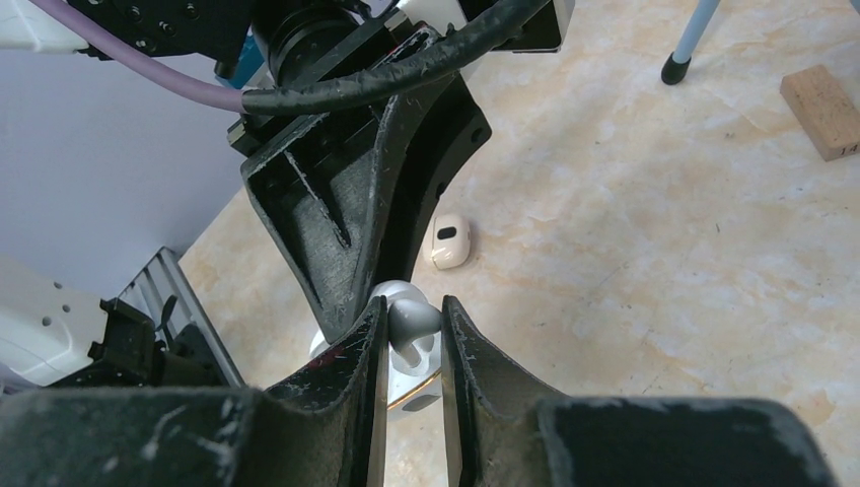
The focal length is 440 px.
fingers to the wooden block at 813,93 forward along the tool axis ... 0.20 m
sideways alignment to the wooden block at 813,93 ... right by 0.28 m
